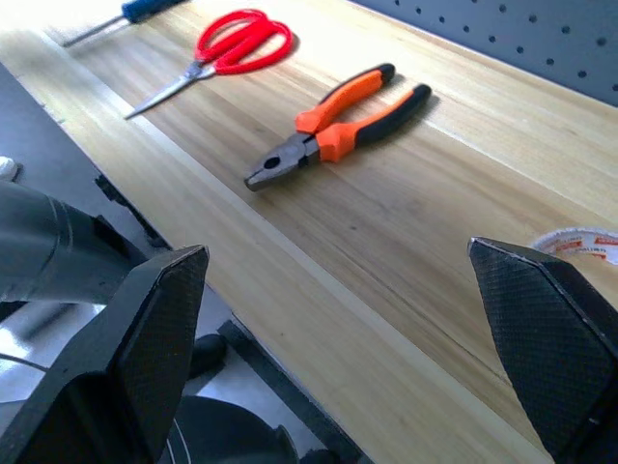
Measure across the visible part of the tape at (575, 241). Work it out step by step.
Real span: about 1.5 cm
Edge pixels: (574, 254), (578, 227)
Apparent span = sqrt((578 - 574)^2 + (254 - 227)^2) = 27 px
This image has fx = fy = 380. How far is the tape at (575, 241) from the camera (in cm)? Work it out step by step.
Distance from the camera = focal length * real span / apparent span = 380 * 1.5 / 27 = 21.1 cm
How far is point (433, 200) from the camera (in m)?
0.234
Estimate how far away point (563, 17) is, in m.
0.264
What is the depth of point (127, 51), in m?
0.369
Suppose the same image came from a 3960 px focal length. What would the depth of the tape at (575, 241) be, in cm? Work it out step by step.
Distance from the camera = focal length * real span / apparent span = 3960 * 1.5 / 27 = 220.0 cm
